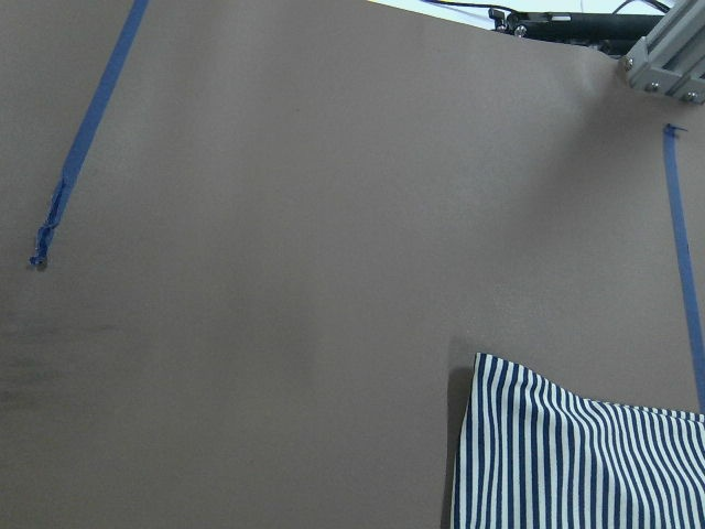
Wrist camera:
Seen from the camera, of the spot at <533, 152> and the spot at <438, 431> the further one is the spot at <533, 152>.
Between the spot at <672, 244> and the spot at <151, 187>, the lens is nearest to the spot at <151, 187>.
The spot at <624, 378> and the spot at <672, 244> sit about 110 mm from each other.
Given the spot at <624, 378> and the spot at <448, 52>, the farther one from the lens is the spot at <448, 52>.
